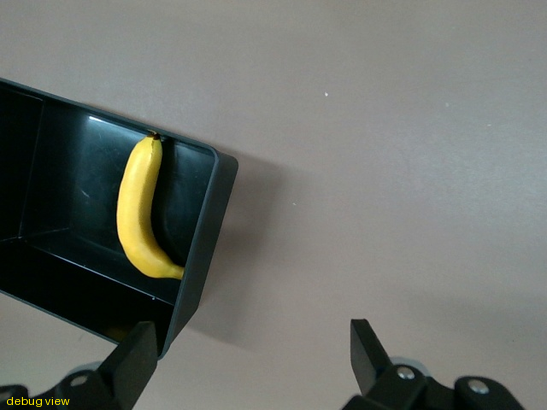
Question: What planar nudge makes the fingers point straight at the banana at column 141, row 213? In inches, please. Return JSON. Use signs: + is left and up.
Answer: {"left_in": 6.1, "up_in": 0.8}

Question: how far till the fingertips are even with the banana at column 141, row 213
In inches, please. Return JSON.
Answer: {"answer_in": 10.1}

